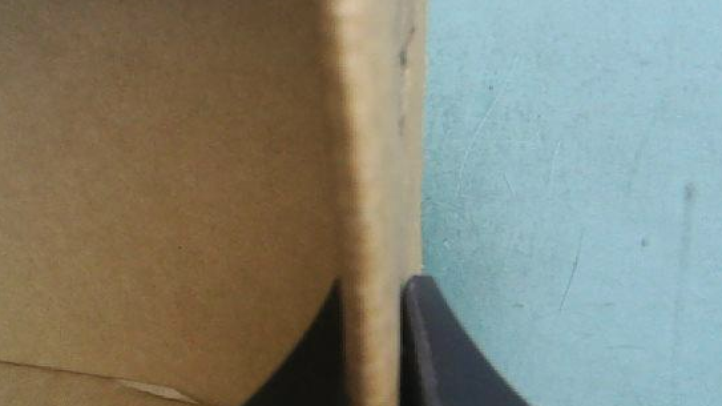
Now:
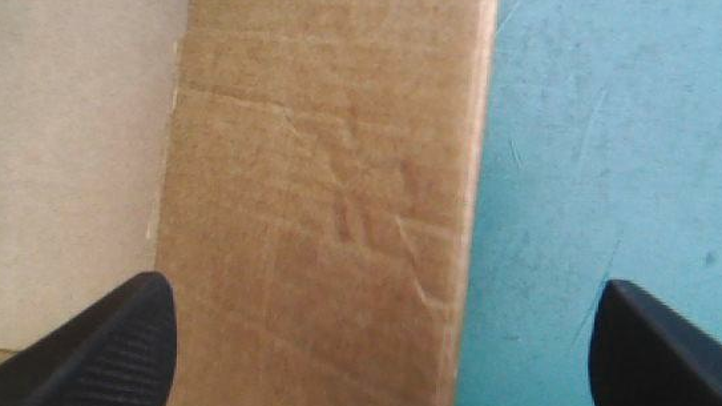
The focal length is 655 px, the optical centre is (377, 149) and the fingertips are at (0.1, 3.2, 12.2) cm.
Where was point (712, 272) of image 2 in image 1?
[646, 252]
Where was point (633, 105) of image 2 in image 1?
[579, 149]
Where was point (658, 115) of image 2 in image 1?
[595, 154]
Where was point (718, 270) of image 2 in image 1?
[651, 251]
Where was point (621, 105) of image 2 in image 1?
[571, 150]
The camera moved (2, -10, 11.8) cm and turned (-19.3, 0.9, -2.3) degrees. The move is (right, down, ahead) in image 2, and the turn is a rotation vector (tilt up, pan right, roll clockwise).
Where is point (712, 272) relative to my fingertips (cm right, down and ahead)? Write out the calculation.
Match in image 1: (646, 252)
Lens distortion: small
Corrected for the turn = (646, 252) rotated by (19.3, -0.9, 2.3) degrees = (635, 40)
Shift in y = 40 − 272 = -232 px
Pixels from centre = 40 − 149 = -109 px
Depth = (focal length × move down − pixels from centre × move ahead) / shift = (655 × (-10) − (-109) × 11.8) / (-232) = (-6550 − (-1286.2)) / (-232) = -5263.8 / (-232) = 22.7 cm
Right of the camera = (x − centre x) × depth / focal length = (712 − 377) × 22.7 / 655 = 11.6 cm
Down from the camera = (y − centre y) × depth / focal length = (272 − 149) × 22.7 / 655 = 4.3 cm
From the fingertips = (right, down, depth) − fingertips = (11.6, 4.3, 22.7) − (0.1, 3.2, 12.2) = (11.5, 1.1, 10.5) cm
Would the fingertips close on that exact spot? no
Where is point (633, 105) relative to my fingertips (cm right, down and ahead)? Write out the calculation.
Match in image 1: (579, 149)
Lens distortion: small
Corrected for the turn = (579, 149) rotated by (19.3, -0.9, 2.3) degrees = (583, -71)
Shift in y = -71 − 105 = -176 px
Pixels from centre = -71 − 149 = -220 px
Depth = (focal length × move down − pixels from centre × move ahead) / shift = (655 × (-10) − (-220) × 11.8) / (-176) = (-6550 − (-2596)) / (-176) = -3954 / (-176) = 22.5 cm
Right of the camera = (x − centre x) × depth / focal length = (633 − 377) × 22.5 / 655 = 8.8 cm
Down from the camera = (y − centre y) × depth / focal length = (105 − 149) × 22.5 / 655 = -1.5 cm
From the fingertips = (right, down, depth) − fingertips = (8.8, -1.5, 22.5) − (0.1, 3.2, 12.2) = (8.7, -4.7, 10.3) cm
Would the fingertips close on that exact spot? no
